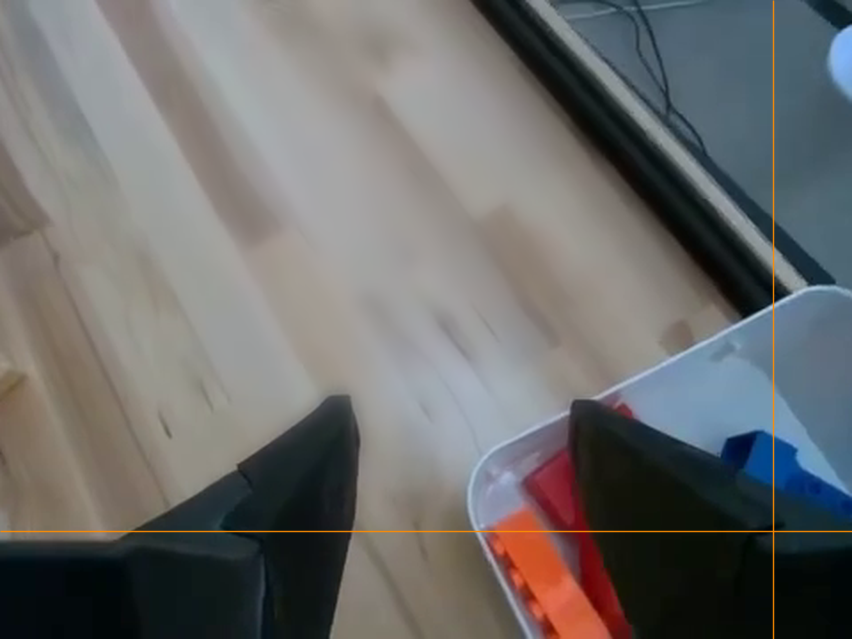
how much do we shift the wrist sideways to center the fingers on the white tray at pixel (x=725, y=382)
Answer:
Right: 15.8cm
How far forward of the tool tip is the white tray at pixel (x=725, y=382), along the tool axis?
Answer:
18.4cm
